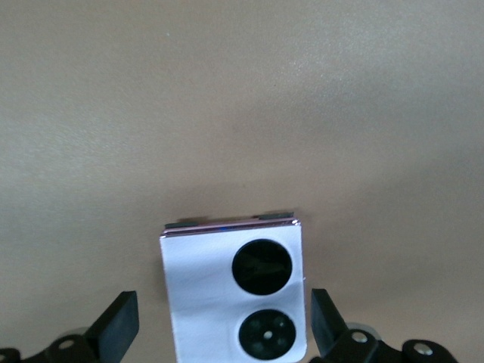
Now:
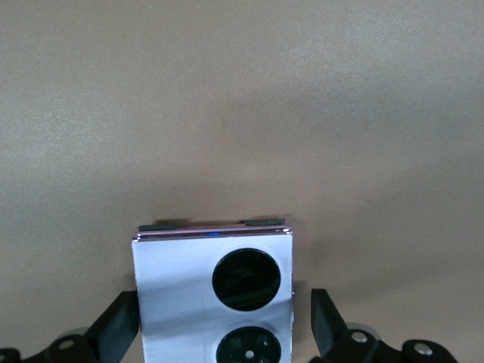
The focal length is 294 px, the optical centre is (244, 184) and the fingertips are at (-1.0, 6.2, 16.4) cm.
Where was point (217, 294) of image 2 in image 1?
[236, 281]
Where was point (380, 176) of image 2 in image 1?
[377, 169]
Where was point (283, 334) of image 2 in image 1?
[297, 316]
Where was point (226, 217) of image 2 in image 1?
[241, 213]
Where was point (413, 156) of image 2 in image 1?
[406, 150]
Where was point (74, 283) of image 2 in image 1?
[110, 278]
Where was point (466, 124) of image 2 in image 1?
[453, 119]
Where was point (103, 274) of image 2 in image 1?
[135, 268]
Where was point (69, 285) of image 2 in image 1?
[105, 280]
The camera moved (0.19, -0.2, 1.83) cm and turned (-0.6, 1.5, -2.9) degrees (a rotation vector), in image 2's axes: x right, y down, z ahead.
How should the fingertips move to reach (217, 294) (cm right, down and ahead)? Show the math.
Match in image 1: (236, 281)
Lens distortion: small
With the camera's turn undone = (236, 281) rotated by (0.6, -1.5, 2.9) degrees = (224, 277)
Shift in y = 277 − 294 = -17 px
Pixels from centre = 277 − 184 = 93 px
Depth = (focal length × move down − pixels from centre × move ahead) / shift = (294 × (-0.2) − 93 × 1.83) / (-17) = (-58.8 − 170.19) / (-17) = -228.99 / (-17) = 13.5 cm
Right of the camera = (x − centre x) × depth / focal length = (217 − 244) × 13.5 / 294 = -1.2 cm
Down from the camera = (y − centre y) × depth / focal length = (294 − 184) × 13.5 / 294 = 5.1 cm
Offset = (right, down, depth) − fingertips = (-1.2, 5.1, 13.5) − (-1.0, 6.2, 16.4) = (-0.2, -1.1, -2.9) cm
If I closed now, would that point be between the fingertips? maybe
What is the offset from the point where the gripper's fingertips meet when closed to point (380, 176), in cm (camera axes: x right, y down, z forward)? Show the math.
Match in image 1: (377, 169)
Lens distortion: small
With the camera's turn undone = (377, 169) rotated by (0.6, -1.5, 2.9) degrees = (369, 173)
Shift in x = 369 − 380 = -11 px
Pixels from centre = 369 − 244 = 125 px
Depth = (focal length × move right − pixels from centre × move ahead) / shift = (294 × 0.19 − 125 × 1.83) / (-11) = (55.86 − 228.75) / (-11) = -172.89 / (-11) = 15.7 cm
Right of the camera = (x − centre x) × depth / focal length = (380 − 244) × 15.7 / 294 = 7.3 cm
Down from the camera = (y − centre y) × depth / focal length = (176 − 184) × 15.7 / 294 = -0.4 cm
Offset = (right, down, depth) − fingertips = (7.3, -0.4, 15.7) − (-1.0, 6.2, 16.4) = (8.3, -6.6, -0.7) cm
If I closed now, would that point be between the fingertips? no
